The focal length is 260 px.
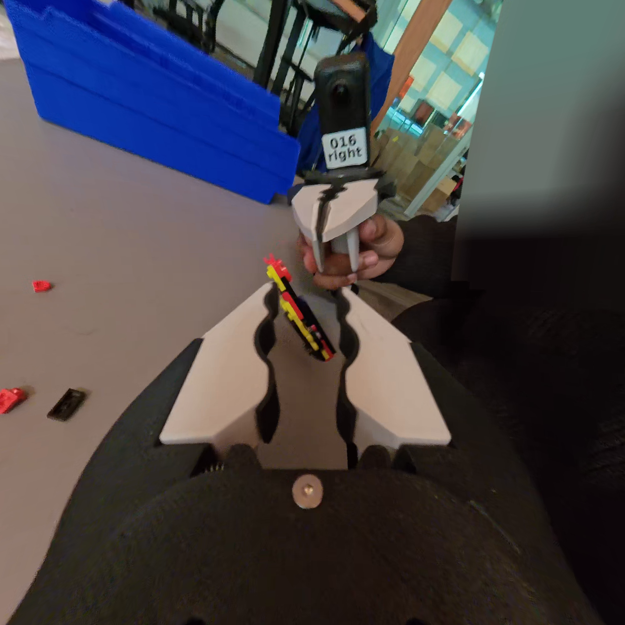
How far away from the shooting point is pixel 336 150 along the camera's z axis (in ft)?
0.816

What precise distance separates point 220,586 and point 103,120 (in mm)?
422

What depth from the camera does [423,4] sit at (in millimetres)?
1871

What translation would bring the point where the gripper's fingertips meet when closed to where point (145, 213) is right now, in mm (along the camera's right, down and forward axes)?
(-171, -87, 117)

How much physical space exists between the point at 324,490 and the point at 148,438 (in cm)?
4.3

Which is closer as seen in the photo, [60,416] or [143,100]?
[60,416]

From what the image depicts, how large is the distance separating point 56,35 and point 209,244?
0.217 m

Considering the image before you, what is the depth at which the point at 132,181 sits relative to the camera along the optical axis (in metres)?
0.292

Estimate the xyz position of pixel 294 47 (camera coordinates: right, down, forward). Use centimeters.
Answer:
(-13.7, -197.4, 195.0)

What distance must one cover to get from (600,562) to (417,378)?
133 millimetres

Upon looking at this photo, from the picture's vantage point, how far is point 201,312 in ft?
0.739

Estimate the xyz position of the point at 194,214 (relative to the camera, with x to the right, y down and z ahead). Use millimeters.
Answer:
(-139, -115, 308)

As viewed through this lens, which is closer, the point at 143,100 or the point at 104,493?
the point at 104,493

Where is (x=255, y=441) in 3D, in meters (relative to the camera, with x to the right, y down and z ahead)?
(-0.016, 0.035, 0.072)

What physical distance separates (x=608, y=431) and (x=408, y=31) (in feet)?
9.524

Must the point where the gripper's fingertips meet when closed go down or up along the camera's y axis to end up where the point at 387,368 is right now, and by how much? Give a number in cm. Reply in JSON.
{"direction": "down", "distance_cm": 3.2}

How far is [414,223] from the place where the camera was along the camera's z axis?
1.091 feet

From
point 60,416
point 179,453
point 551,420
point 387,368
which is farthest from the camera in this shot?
point 551,420

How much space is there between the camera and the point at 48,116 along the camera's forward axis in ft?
0.926

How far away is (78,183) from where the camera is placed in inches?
9.93

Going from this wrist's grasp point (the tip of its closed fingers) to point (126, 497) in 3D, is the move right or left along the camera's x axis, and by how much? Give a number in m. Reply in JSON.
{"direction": "left", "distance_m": 0.037}

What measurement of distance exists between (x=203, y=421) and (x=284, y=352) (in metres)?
0.176

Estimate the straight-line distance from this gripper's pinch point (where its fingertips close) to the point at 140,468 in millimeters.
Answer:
113

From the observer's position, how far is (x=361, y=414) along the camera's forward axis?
69 mm

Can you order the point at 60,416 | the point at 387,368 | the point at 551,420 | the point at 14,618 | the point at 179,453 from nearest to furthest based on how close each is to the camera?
the point at 14,618, the point at 179,453, the point at 387,368, the point at 60,416, the point at 551,420

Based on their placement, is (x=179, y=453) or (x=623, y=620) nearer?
(x=179, y=453)

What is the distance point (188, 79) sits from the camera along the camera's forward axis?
41.8 centimetres
